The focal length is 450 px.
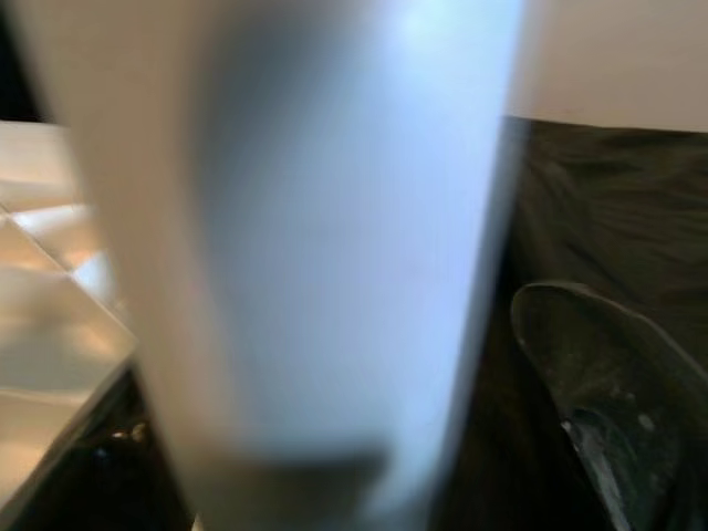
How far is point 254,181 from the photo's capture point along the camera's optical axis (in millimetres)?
54

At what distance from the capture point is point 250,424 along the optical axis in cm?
5.9

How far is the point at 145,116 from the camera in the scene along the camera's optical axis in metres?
0.074

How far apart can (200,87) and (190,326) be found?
0.105 ft

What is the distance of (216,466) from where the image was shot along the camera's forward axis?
61 millimetres

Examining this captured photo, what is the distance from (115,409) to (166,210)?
2.6 cm

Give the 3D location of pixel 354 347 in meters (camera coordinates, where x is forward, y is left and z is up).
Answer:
(0.061, 0.000, -0.012)

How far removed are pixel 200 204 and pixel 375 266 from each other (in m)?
0.025

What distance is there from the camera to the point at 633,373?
6.2 cm

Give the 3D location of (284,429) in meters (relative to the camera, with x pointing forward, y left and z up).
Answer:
(0.059, 0.010, -0.022)

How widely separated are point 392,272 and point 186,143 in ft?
0.111

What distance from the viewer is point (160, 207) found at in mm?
63

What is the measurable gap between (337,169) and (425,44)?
30mm

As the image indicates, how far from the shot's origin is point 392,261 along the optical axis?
0.221 feet

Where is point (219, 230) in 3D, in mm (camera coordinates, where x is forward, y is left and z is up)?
(56, 17, 4)

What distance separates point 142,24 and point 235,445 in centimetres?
7.1

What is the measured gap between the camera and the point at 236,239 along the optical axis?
0.182 feet

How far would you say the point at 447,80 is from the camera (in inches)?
2.99
